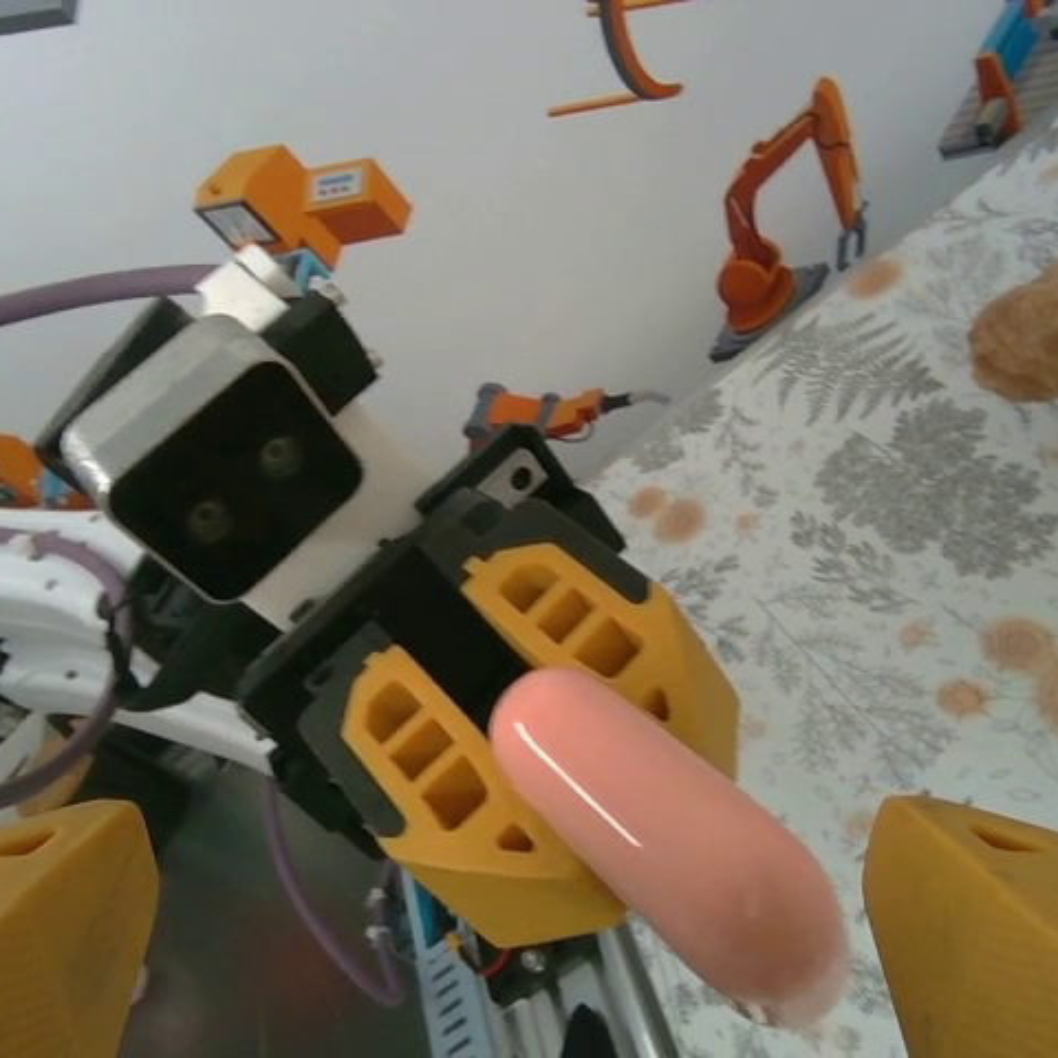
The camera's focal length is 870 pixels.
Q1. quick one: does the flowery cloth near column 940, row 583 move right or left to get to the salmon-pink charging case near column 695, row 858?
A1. left

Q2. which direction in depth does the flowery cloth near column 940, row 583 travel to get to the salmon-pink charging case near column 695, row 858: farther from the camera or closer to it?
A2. closer

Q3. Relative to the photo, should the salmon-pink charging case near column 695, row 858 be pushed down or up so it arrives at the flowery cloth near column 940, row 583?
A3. up

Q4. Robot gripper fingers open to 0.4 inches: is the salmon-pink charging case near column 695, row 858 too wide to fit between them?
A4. yes

